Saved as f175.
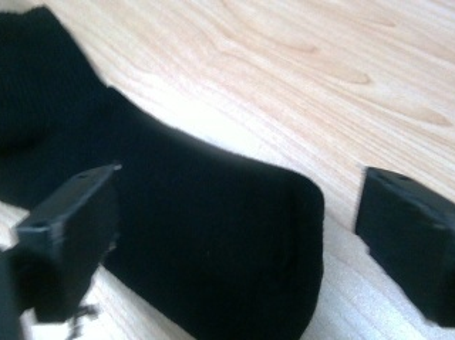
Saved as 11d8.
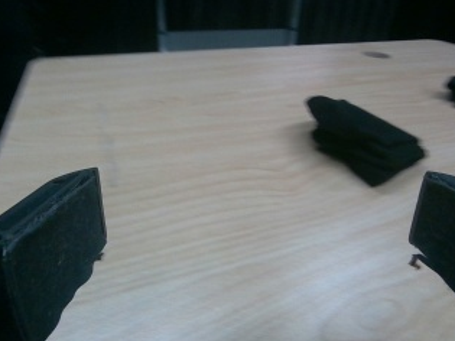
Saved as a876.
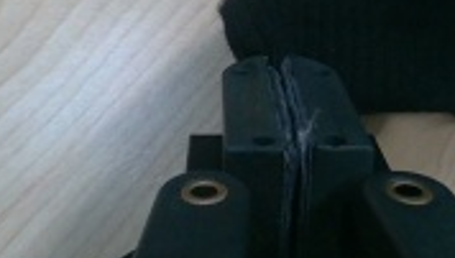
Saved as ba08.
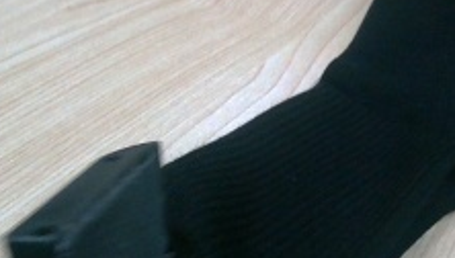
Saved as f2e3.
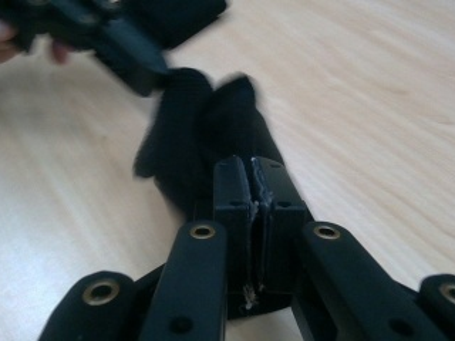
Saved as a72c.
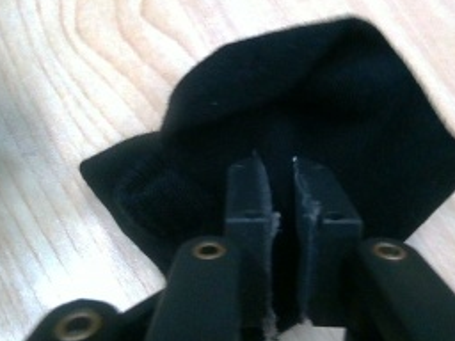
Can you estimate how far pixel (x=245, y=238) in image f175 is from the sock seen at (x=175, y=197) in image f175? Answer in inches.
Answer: 1.5 inches
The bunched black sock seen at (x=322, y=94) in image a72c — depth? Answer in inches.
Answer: About 3.6 inches.
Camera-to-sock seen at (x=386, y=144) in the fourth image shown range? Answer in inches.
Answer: It's 6.4 inches away.
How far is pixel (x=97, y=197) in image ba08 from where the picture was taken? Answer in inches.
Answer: Depth: 3.0 inches.
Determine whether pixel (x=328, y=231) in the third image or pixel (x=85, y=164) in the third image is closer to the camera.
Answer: Looks like pixel (x=328, y=231) in the third image.
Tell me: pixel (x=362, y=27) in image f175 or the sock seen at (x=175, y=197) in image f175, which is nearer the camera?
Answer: The sock seen at (x=175, y=197) in image f175 is the nearer one.
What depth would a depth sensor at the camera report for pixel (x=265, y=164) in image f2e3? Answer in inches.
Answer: The camera is 4.1 inches from pixel (x=265, y=164) in image f2e3.
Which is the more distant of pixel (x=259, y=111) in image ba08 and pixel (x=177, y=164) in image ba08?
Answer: The farther one is pixel (x=259, y=111) in image ba08.
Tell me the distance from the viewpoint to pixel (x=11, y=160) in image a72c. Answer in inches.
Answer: It's about 4.9 inches away.
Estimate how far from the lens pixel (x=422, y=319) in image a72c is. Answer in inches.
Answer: Estimated at 2.1 inches.
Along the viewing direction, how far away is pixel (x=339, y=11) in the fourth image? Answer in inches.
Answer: Estimated at 9.3 inches.
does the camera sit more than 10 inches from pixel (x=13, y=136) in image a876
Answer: no
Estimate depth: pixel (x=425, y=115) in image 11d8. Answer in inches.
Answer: It's roughly 13.6 inches from the lens.
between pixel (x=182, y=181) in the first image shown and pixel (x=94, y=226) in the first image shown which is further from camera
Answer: The more distant is pixel (x=182, y=181) in the first image shown.
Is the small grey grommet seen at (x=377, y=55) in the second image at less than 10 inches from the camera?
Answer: no
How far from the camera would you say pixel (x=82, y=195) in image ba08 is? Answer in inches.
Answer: 3.1 inches.
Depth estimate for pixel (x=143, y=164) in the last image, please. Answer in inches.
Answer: The camera is 3.8 inches from pixel (x=143, y=164) in the last image.
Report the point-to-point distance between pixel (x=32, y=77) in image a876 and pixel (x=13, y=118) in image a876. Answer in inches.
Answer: They're about 0.6 inches apart.
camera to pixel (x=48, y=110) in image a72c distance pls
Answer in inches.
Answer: 5.2 inches, roughly.
